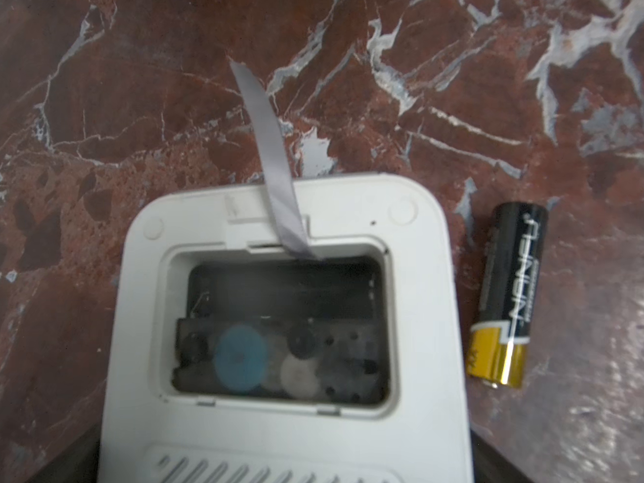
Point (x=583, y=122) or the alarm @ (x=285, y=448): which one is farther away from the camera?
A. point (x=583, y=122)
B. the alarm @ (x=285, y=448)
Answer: A. point (x=583, y=122)
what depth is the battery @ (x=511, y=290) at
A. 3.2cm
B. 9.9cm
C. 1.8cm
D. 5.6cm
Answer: B. 9.9cm
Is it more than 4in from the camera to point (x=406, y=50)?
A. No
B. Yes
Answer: B. Yes
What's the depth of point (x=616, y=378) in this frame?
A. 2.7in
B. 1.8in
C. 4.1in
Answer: C. 4.1in
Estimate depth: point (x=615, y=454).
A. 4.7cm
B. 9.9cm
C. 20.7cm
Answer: B. 9.9cm
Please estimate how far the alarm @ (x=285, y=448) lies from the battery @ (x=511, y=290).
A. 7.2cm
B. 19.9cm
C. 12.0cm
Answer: A. 7.2cm
